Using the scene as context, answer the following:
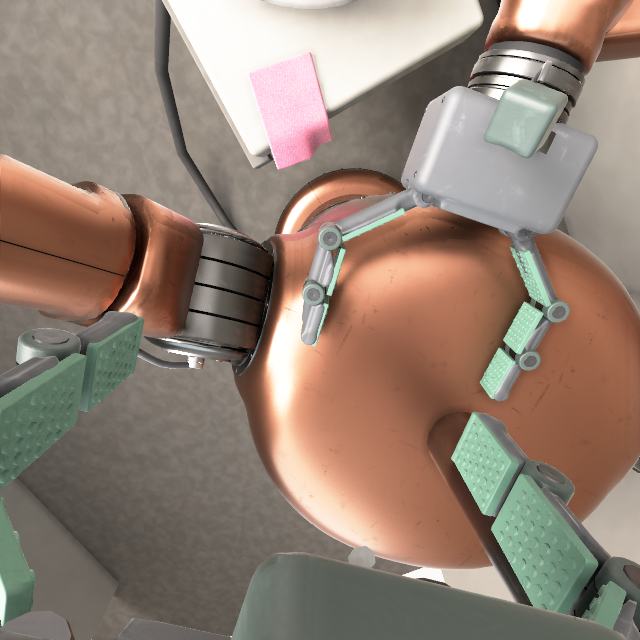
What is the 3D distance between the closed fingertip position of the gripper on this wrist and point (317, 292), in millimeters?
121

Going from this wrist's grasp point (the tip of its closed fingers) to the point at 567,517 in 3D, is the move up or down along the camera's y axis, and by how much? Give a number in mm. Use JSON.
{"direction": "down", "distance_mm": 27}

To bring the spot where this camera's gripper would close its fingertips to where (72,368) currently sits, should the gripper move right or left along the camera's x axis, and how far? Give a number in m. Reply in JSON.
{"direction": "left", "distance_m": 0.064}

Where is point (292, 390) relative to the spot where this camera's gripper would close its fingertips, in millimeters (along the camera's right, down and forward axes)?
(-17, 27, 161)

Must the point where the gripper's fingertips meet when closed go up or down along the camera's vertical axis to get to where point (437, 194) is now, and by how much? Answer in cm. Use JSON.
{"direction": "up", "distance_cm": 10.5}

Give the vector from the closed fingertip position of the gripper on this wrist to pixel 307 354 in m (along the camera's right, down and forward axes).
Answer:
(-0.004, -0.002, 0.154)

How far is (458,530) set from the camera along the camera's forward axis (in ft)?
1.180

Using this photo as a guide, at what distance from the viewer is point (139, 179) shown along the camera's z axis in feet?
4.610

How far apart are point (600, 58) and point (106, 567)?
258.9cm

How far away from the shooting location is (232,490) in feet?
6.136

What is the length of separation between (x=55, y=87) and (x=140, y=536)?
1.906m

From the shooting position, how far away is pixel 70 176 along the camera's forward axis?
140.3 centimetres

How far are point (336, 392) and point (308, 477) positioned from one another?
80mm

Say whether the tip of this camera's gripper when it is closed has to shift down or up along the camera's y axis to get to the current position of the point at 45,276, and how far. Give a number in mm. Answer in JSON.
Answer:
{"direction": "up", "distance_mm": 52}

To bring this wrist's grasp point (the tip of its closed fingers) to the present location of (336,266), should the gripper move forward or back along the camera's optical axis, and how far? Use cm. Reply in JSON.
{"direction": "forward", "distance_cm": 10.6}

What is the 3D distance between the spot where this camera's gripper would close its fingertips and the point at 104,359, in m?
0.076

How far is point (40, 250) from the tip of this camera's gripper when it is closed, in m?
0.156

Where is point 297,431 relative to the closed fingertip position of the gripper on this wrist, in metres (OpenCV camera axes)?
(-0.013, 0.062, 0.167)

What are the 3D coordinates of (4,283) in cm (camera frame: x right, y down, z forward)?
(-15.6, -1.8, 20.3)

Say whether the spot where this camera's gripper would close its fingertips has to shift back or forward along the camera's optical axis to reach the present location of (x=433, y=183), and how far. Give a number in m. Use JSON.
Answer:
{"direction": "forward", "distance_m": 0.070}
